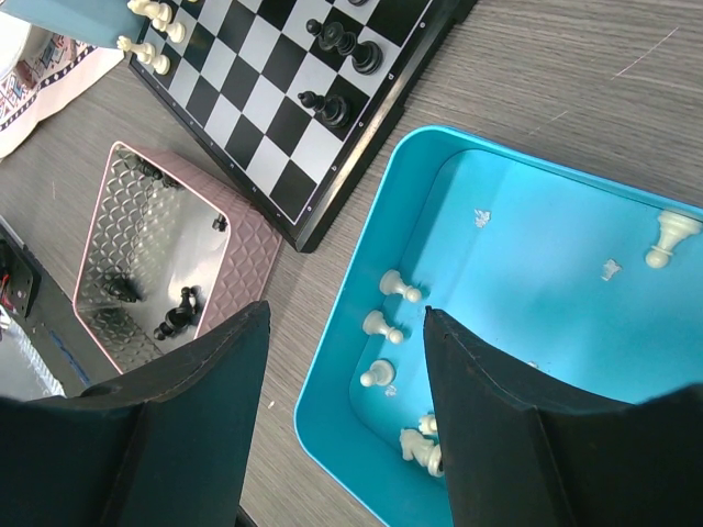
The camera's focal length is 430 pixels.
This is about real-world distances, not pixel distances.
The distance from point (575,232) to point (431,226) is 7.6 cm.
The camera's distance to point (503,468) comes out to 7.2 cm.
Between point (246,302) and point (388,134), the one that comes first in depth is point (388,134).
